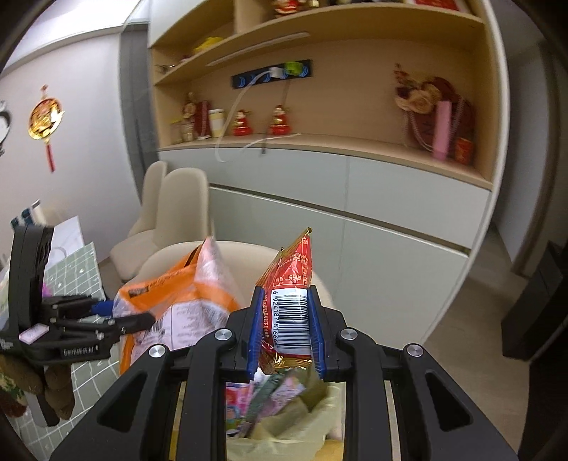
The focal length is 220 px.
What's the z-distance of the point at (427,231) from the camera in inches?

20.5 inches.

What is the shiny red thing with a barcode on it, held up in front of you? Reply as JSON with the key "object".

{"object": "snack packet"}

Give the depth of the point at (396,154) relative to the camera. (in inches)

20.6 inches.

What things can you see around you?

I can see a black gripper holding a red packet, another robot gripper holding an orange and white bag, a container of packets, beige chairs, a table with a checked cloth, and a cabinet with decorations on its shelves.

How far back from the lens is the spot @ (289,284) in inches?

4.6 inches.

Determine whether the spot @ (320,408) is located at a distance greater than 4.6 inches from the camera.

Yes.

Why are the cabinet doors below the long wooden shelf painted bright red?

They aren't red; the cabinet doors below the shelf are a pale grey-white.

